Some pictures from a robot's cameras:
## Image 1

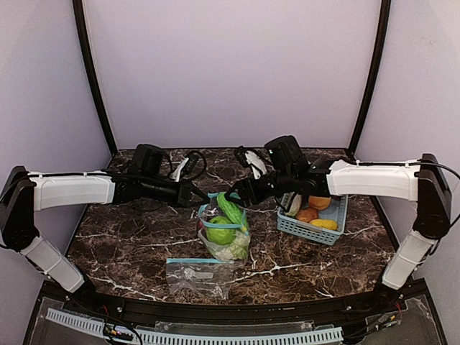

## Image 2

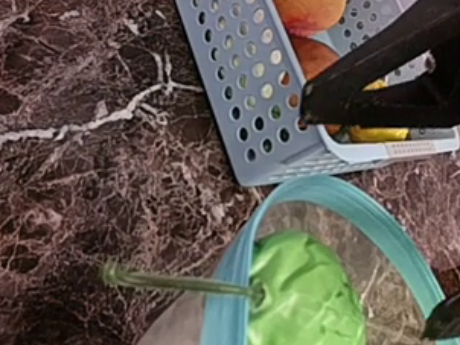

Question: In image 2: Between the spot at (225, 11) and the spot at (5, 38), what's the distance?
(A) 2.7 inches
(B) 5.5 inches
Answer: (B) 5.5 inches

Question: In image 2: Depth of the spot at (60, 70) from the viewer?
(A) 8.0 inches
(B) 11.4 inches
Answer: (B) 11.4 inches

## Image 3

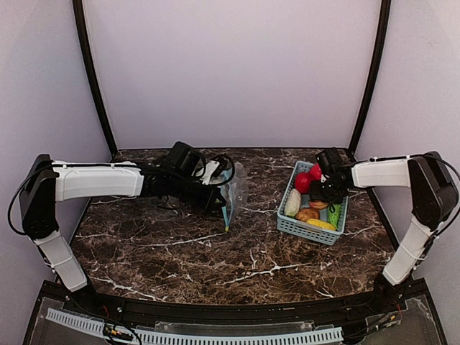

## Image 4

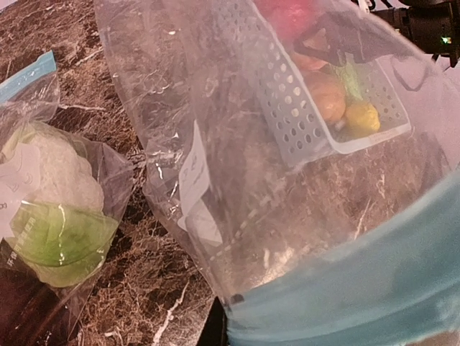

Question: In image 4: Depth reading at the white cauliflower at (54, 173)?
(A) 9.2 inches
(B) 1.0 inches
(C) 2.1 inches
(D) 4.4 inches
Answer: (D) 4.4 inches

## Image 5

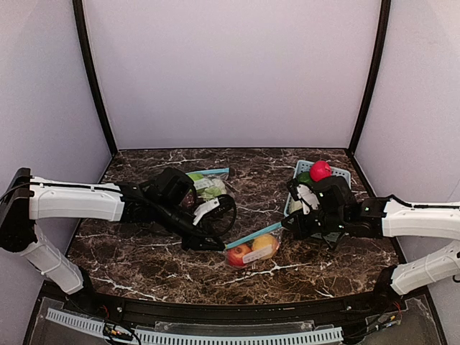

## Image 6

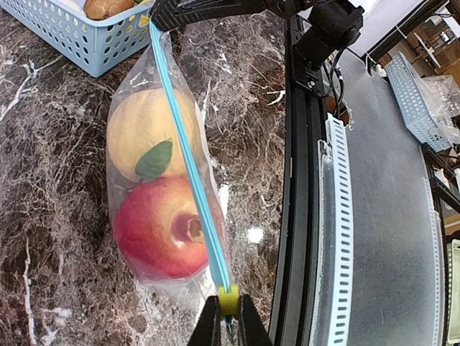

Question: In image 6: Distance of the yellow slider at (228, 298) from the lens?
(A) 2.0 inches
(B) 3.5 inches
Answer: (B) 3.5 inches

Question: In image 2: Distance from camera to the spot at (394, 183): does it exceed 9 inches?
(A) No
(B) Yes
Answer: (B) Yes

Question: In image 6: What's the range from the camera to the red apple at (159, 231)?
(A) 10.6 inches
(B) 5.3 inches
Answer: (B) 5.3 inches

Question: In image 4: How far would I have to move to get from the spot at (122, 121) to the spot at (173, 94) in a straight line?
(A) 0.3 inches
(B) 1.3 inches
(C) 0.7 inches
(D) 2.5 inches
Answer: (D) 2.5 inches

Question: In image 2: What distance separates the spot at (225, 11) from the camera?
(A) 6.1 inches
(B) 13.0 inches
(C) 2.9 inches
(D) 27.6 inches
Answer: (B) 13.0 inches

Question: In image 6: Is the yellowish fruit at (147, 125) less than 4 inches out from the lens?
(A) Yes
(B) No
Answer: (B) No

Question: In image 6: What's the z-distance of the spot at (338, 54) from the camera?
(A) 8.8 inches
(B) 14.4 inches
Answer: (B) 14.4 inches

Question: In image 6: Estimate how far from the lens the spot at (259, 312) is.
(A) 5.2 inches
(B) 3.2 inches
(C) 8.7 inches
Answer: (C) 8.7 inches

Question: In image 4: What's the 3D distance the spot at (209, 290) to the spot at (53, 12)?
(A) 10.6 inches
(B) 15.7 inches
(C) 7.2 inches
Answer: (B) 15.7 inches

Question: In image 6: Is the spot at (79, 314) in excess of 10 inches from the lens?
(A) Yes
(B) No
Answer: (B) No

